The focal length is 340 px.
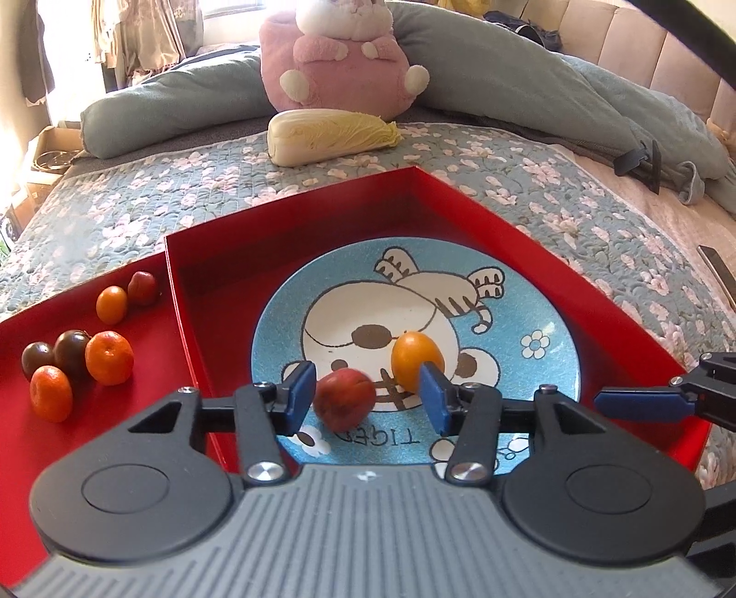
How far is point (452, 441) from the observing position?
0.178 meters

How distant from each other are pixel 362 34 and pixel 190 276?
547mm

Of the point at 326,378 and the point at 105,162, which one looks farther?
the point at 105,162

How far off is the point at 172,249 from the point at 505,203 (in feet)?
1.209

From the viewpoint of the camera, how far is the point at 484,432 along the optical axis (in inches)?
2.95

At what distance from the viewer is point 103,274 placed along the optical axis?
0.236m

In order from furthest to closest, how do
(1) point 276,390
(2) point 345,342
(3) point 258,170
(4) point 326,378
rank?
(3) point 258,170, (2) point 345,342, (4) point 326,378, (1) point 276,390

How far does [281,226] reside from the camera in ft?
0.891

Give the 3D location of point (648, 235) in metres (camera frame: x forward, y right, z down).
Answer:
(0.354, 0.387, -0.075)

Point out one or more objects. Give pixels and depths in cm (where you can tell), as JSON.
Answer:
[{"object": "napa cabbage", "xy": [331, 136], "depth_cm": 44.7}, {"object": "pink plush toy", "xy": [340, 60], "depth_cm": 51.9}, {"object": "red fruit", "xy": [345, 399], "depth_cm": 16.7}, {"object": "yellow-orange fruit", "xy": [417, 360]}, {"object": "red box", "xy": [415, 185], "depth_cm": 31.7}, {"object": "red lid", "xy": [152, 369], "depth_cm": 20.6}]

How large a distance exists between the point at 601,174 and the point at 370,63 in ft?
1.632

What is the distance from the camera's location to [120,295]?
23.4 cm

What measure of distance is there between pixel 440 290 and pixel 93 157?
2.616ft

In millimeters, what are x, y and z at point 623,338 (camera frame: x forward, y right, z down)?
(177, 166, 32)

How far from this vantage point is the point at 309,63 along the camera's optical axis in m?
0.513

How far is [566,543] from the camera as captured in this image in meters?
0.037

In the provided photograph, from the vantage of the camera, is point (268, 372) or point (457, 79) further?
point (457, 79)

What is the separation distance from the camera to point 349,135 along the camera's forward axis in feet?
1.502
